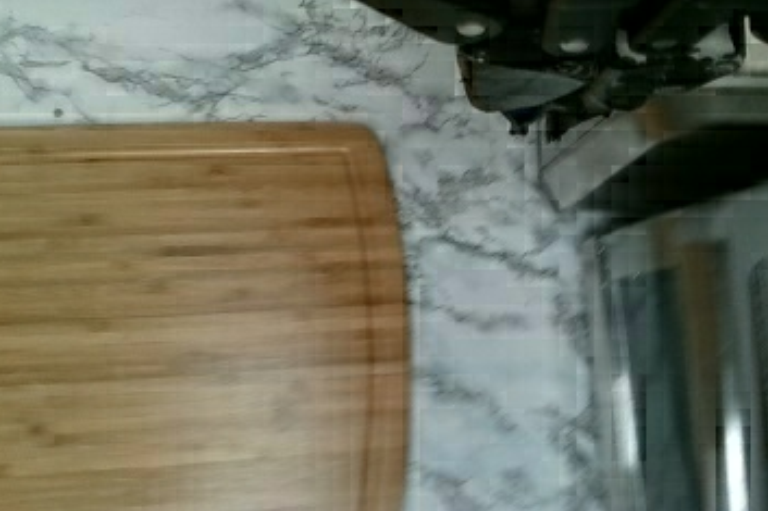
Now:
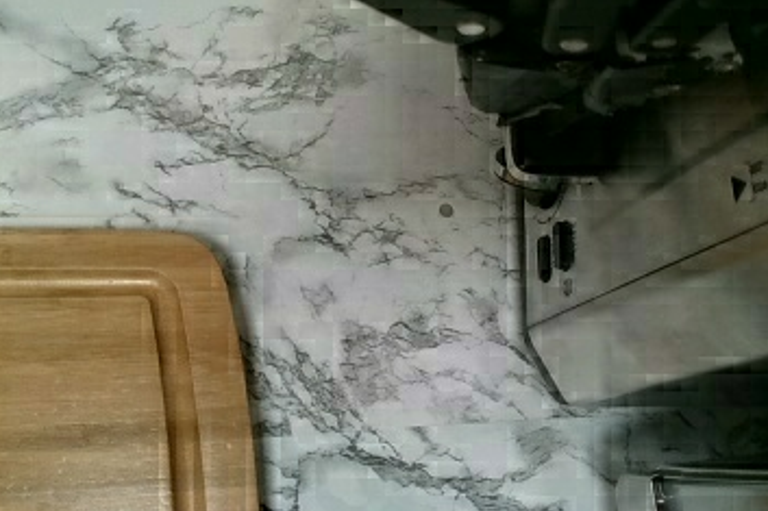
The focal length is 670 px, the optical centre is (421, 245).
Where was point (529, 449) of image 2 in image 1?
[540, 238]
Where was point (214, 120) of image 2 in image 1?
[362, 58]
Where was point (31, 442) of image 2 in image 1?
[295, 225]
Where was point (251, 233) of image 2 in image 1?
[386, 122]
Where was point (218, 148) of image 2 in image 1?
[366, 74]
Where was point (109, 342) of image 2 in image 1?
[325, 179]
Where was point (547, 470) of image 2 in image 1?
[549, 250]
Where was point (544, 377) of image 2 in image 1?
[548, 197]
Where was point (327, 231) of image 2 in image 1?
[427, 120]
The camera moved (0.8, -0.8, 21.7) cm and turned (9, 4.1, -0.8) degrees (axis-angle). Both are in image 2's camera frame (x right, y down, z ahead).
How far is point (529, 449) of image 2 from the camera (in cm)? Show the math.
Same point in image 1: (540, 238)
Lens distortion: small
Corrected for the turn = (540, 238) rotated by (-9, -4.1, 0.8) degrees = (491, 345)
Parallax in y = 345 − 449 = -104 px
Pixels from centre = 345 − 245 = 100 px
Depth = (focal length × move down − pixels from centre × move ahead) ÷ parallax = (670 × (-0.8) − 100 × 21.7) ÷ (-104) = (-536 − 2170) ÷ (-104) = -2706 ÷ (-104) = 26.0 cm
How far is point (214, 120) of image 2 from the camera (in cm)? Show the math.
Same point in image 1: (362, 58)
Lens distortion: small
Corrected for the turn = (362, 58) rotated by (-9, -4.1, 0.8) degrees = (318, 165)
Parallax in x = 318 − 214 = 104 px
Pixels from centre = 318 − 421 = -103 px
Depth = (focal length × move right − pixels from centre × move ahead) ÷ parallax = (670 × 0.8 − (-103) × 21.7) ÷ 104 = (536 − (-2235.1)) ÷ 104 = 2771.1 ÷ 104 = 26.6 cm
